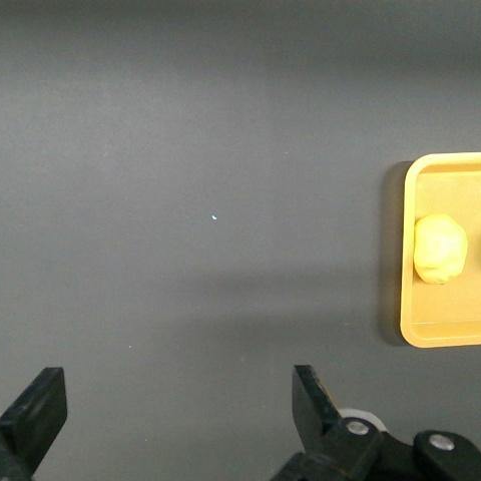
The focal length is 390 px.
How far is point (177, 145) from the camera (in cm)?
51.0
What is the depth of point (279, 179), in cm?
52.2
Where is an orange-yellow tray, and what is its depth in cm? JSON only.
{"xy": [474, 187], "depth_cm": 53.1}
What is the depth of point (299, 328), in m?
0.551
